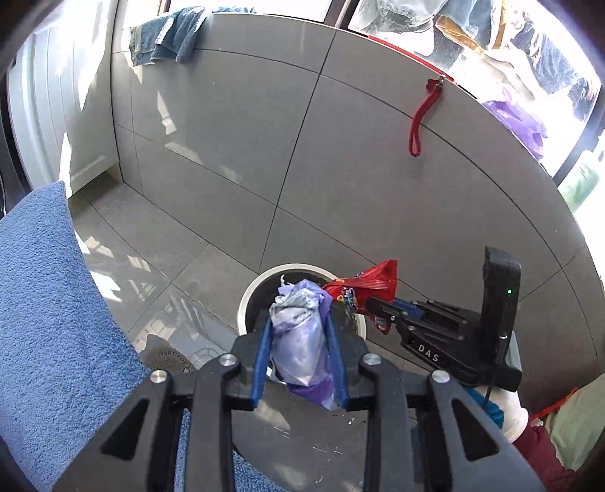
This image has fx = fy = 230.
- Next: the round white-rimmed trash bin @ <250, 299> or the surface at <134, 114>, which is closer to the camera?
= round white-rimmed trash bin @ <250, 299>
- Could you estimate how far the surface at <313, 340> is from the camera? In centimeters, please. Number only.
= 10.2
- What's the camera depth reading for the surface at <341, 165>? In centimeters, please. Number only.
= 38.2
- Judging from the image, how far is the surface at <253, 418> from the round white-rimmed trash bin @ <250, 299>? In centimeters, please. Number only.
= 35.7
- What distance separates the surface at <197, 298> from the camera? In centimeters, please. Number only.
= 64.9
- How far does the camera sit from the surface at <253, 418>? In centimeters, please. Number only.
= 49.5
